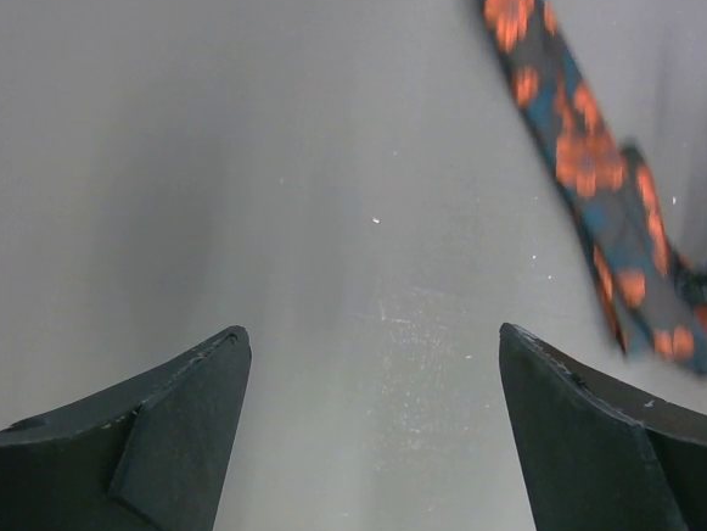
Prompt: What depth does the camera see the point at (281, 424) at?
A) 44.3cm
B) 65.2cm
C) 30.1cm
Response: C)

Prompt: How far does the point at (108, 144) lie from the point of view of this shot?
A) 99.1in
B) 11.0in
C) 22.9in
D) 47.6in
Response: B)

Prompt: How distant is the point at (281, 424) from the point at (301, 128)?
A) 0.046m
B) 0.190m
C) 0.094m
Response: B)

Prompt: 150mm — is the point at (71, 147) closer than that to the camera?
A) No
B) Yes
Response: A)

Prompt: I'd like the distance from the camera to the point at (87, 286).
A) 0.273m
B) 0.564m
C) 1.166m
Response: A)

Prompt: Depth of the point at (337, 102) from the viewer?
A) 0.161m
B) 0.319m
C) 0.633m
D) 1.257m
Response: B)

